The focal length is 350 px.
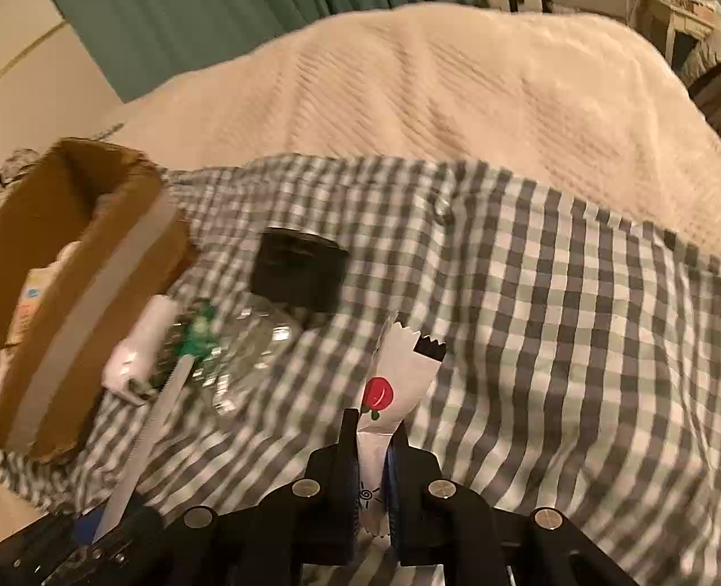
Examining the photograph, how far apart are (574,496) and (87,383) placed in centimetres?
34.8

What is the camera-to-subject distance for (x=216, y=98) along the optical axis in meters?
0.491

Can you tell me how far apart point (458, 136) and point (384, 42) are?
211 mm

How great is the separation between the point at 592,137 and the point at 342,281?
24.7 centimetres

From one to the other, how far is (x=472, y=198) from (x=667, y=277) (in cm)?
13.6

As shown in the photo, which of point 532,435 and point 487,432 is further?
point 487,432

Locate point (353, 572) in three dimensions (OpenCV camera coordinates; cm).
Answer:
(-0.4, 13.0, 12.5)

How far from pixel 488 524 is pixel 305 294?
0.183 metres

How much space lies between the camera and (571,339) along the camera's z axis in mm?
148

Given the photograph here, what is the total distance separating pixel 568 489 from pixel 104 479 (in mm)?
319

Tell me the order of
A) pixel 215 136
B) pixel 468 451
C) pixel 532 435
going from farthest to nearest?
pixel 215 136 → pixel 468 451 → pixel 532 435

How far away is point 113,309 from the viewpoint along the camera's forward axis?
0.784 ft

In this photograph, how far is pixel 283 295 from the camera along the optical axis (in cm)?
22.9

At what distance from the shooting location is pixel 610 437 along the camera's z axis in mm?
109

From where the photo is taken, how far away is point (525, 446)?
142mm

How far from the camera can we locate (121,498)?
15.2 cm

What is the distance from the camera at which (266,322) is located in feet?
0.802

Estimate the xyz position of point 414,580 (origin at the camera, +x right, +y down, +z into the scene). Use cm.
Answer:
(2.3, 12.8, 11.6)

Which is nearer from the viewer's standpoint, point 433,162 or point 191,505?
point 191,505

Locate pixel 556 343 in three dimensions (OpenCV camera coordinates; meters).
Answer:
(0.096, 0.023, 0.151)

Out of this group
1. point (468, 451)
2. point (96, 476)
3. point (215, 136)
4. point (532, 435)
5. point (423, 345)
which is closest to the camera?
point (423, 345)

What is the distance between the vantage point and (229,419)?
216 mm
